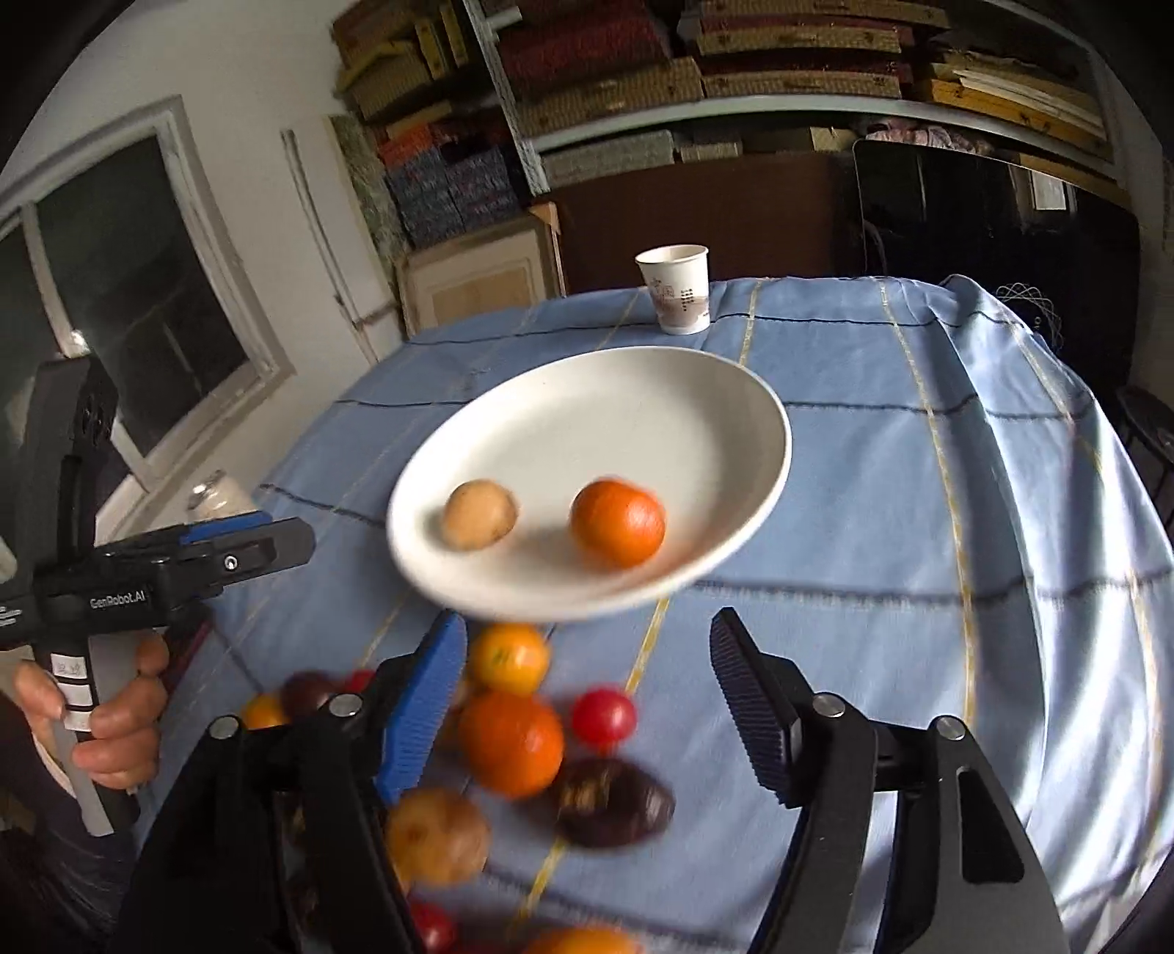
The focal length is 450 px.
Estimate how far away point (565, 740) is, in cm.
17.9
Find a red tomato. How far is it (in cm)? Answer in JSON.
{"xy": [605, 713], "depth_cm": 16.5}
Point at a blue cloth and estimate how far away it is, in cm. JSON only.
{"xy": [963, 548], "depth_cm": 18.1}
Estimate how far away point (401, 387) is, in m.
0.55
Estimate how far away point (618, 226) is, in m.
1.12
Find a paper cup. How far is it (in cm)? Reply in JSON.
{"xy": [674, 273], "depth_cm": 39.1}
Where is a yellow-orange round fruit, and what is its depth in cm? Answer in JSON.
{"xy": [617, 521], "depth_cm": 20.3}
